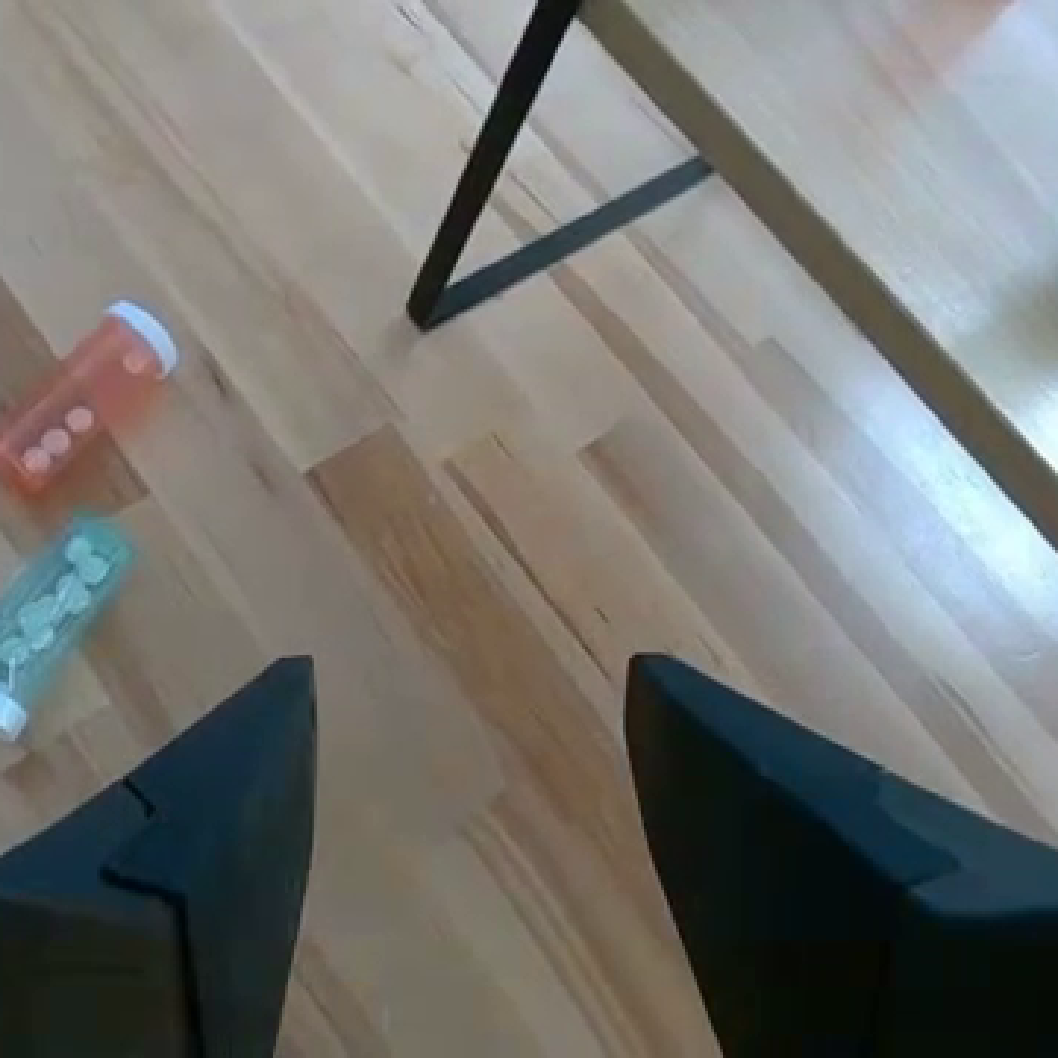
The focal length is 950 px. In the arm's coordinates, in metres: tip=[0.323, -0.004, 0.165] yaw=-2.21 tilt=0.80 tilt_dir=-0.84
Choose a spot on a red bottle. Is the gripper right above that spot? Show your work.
Red bottle: pixel (72, 404)
Going straight down, the gripper lands at: (307, 847)
Error right in the picture ≈ -0.081 m
Error up in the picture ≈ 0.131 m
Picture right, in the arm's axes = (cos(yaw), sin(yaw)) = (cos(-2.21), sin(-2.21)) = (-0.597, -0.803)
Picture up, in the arm's axes = (-sin(yaw), cos(yaw)) = (0.803, -0.597)
Move = error right × picture right + error up × picture up = -0.081 × (-0.597, -0.803) + 0.131 × (0.803, -0.597) = (0.154, -0.013) m
Goal = tip + move = (0.323, -0.004) + (0.154, -0.013) = (0.477, -0.017) m
Length of the move = √(0.154² + (-0.013)²) = 0.155 m
Lined up (within 0.02 m)? 0.155 ≥ 0.02, so no
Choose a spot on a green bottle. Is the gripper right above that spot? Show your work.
Green bottle: pixel (30, 624)
Going straight down, the gripper lands at: (307, 847)
Error right in the picture ≈ -0.081 m
Error up in the picture ≈ 0.055 m
Picture right, in the arm's axes = (cos(yaw), sin(yaw)) = (cos(-2.21), sin(-2.21)) = (-0.597, -0.803)
Picture up, in the arm's axes = (-sin(yaw), cos(yaw)) = (0.803, -0.597)
Move = error right × picture right + error up × picture up = -0.081 × (-0.597, -0.803) + 0.055 × (0.803, -0.597) = (0.093, 0.032) m
Goal = tip + move = (0.323, -0.004) + (0.093, 0.032) = (0.416, 0.028) m
Length of the move = √(0.093² + 0.032²) = 0.098 m
Lined up (within 0.02 m)? 0.098 ≥ 0.02, so no
